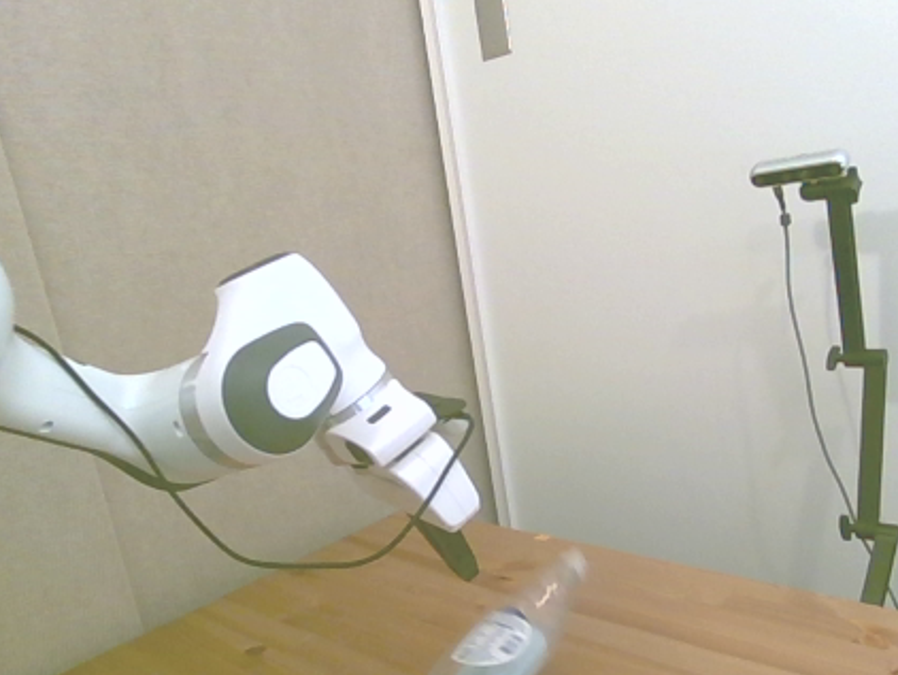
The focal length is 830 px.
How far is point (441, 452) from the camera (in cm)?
67.3
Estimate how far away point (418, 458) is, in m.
0.666
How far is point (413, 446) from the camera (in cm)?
67.5
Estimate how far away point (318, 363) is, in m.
0.628
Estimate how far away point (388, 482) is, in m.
0.737
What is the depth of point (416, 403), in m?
0.682
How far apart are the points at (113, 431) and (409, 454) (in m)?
0.220
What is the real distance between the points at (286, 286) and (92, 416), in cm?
16.8
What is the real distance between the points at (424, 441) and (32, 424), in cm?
27.5
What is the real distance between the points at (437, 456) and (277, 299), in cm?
17.3
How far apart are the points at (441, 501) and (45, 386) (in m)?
0.293
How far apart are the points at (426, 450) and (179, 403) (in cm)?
18.6
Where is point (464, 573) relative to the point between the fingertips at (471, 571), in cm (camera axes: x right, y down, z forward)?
-0.5, 0.0, -1.3
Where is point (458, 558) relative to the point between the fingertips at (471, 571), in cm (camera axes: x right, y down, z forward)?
-1.0, -1.6, -2.3
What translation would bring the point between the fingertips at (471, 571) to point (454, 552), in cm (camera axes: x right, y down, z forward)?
-1.4, -2.3, -2.8
